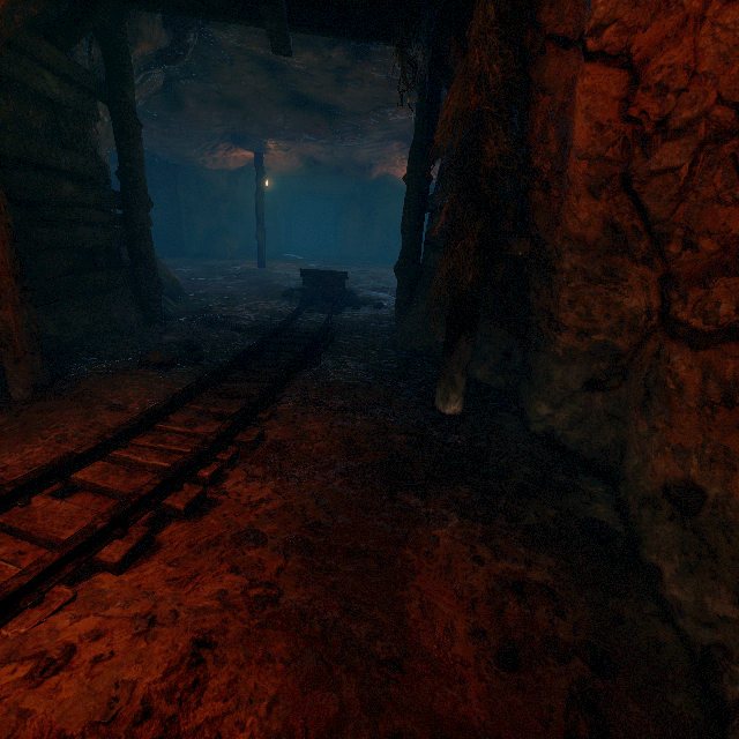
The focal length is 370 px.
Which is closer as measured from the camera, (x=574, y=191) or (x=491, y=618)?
(x=491, y=618)

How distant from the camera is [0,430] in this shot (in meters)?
3.05

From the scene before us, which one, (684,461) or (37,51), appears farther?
(37,51)

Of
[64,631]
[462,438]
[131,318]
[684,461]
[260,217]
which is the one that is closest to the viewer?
[64,631]

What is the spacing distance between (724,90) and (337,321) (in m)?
5.86

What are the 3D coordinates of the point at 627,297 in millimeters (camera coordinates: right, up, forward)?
(1795, 502, 2570)

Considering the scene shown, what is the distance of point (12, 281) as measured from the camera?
3.26m

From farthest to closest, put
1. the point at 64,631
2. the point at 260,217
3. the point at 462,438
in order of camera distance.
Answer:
the point at 260,217 > the point at 462,438 > the point at 64,631

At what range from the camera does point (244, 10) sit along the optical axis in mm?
4520

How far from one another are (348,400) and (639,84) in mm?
3126

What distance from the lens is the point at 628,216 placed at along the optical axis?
7.74ft

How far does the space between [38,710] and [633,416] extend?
3246 millimetres

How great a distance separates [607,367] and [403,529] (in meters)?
2.01

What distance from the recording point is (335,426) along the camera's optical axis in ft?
11.0

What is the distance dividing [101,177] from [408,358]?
4.72 meters

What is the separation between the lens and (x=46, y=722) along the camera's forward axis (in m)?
1.19

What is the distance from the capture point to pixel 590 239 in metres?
2.61

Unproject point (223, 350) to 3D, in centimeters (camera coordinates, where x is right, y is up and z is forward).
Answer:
(-217, 28, 548)

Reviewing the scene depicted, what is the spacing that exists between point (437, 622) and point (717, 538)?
1389mm

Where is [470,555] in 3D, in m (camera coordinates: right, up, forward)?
(0.60, -1.10, 2.19)

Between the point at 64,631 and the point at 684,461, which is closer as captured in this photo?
the point at 64,631

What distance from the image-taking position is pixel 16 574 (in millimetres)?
1643

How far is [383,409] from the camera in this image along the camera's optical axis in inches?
149
